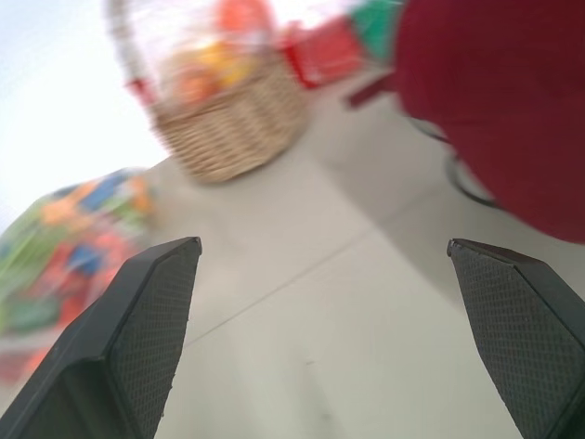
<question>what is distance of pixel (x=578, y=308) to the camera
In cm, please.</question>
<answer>6.5 cm</answer>
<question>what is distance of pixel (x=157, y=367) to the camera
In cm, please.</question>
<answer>7.2 cm</answer>
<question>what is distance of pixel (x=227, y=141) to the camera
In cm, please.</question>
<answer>47.2 cm</answer>
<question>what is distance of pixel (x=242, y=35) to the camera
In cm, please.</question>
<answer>46.1 cm</answer>
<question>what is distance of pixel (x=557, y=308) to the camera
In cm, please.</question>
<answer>6.5 cm</answer>
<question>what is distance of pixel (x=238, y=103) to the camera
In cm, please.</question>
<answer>44.8 cm</answer>
